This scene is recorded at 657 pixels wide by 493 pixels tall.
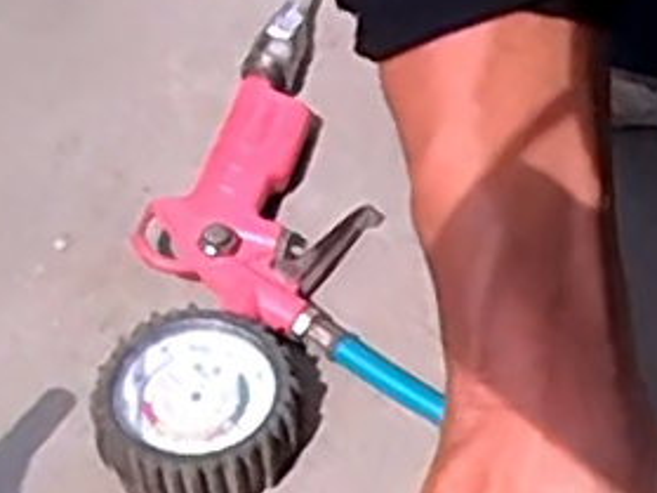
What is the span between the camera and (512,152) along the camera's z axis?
0.335 meters

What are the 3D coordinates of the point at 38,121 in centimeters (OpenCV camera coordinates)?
(-12.4, -5.4, 60.8)

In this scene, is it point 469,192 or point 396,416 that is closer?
point 469,192

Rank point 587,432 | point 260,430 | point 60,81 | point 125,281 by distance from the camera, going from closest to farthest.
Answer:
point 587,432
point 260,430
point 125,281
point 60,81

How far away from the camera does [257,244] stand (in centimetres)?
53.9

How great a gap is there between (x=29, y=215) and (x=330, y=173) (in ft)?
0.411

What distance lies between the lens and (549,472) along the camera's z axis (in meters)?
0.317

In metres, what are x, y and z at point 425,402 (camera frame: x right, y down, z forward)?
(0.035, 0.057, 0.506)

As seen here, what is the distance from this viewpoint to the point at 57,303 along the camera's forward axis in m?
0.549

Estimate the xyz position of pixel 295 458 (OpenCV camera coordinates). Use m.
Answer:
(-0.012, 0.077, 0.500)

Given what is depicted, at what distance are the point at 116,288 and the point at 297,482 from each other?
0.383 feet

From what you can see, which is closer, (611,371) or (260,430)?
(611,371)

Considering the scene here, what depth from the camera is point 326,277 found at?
548 millimetres

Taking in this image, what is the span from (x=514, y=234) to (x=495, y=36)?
0.048 meters

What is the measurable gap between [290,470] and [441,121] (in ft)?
0.651

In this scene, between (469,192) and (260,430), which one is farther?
(260,430)

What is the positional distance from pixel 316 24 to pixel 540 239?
0.329 metres

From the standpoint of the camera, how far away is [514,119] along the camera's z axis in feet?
1.102

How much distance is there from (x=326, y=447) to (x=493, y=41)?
211 millimetres

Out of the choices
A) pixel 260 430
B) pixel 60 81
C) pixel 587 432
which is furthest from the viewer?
pixel 60 81

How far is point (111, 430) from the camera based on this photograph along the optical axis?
0.470 m

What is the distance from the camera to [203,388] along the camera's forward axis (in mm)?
491

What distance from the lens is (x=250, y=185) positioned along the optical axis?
0.556 metres
